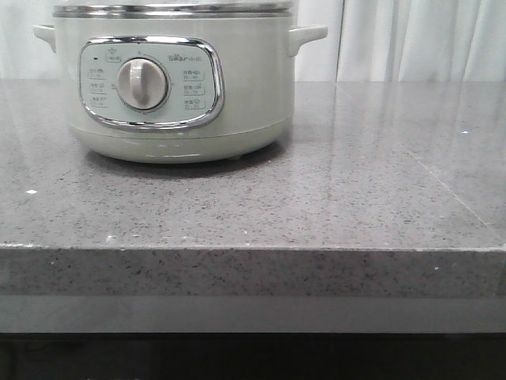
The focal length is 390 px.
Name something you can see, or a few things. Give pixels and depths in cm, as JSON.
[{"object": "pale green electric cooking pot", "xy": [138, 90], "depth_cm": 29.6}, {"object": "white pleated curtain", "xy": [365, 40], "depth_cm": 81.1}]
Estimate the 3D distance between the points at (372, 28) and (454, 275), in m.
0.69
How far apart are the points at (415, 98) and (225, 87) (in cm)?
64.4
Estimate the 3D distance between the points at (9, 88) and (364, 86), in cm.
77.6
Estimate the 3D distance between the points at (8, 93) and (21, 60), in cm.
8.5
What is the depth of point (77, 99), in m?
0.35
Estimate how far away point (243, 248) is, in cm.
25.2
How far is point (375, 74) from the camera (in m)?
0.84
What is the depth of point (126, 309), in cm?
29.5
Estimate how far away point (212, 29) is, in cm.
31.0
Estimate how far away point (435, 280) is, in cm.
25.9
